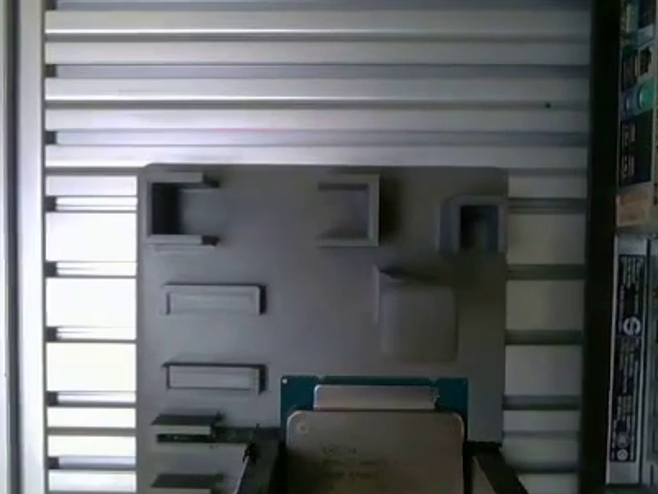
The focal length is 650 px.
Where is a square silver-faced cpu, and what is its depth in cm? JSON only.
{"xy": [374, 489], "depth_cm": 15.6}
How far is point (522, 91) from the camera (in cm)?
38.1
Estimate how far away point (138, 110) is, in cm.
38.6
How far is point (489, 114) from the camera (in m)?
0.382
